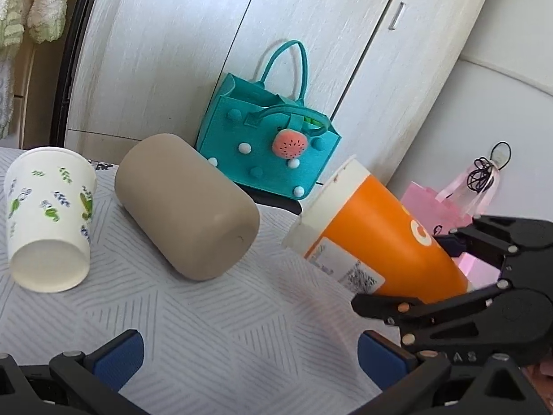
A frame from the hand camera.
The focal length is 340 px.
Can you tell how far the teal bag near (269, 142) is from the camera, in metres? Depth: 0.689 m.
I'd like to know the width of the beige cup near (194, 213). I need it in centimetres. Something like 7.0 cm.
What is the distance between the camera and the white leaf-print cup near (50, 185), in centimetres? The white leaf-print cup near (50, 185) sits about 17.8 cm away.
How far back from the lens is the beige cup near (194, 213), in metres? 0.217 m from the camera.
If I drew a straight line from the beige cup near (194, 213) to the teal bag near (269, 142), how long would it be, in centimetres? Best guess: 52.4 cm.
